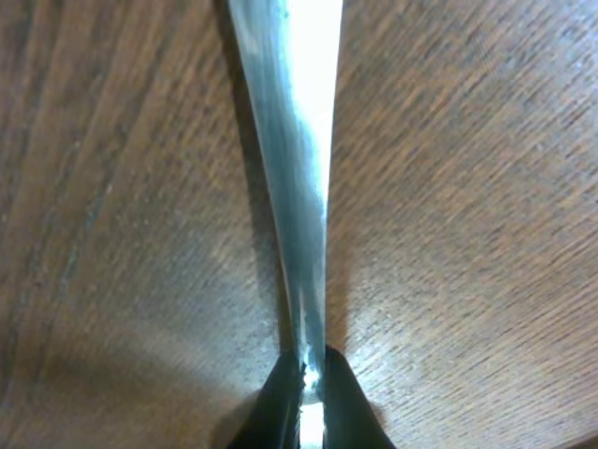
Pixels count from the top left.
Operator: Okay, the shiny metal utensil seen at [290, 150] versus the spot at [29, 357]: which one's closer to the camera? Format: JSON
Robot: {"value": "shiny metal utensil seen at [290, 150]"}
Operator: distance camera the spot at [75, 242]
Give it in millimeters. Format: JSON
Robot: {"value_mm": 70}
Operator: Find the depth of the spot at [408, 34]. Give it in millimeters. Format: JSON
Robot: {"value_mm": 44}
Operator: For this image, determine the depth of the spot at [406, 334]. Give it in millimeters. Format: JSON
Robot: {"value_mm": 79}
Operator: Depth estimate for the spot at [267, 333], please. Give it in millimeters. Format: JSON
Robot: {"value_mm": 82}
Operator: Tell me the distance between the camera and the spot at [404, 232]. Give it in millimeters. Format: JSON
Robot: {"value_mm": 63}
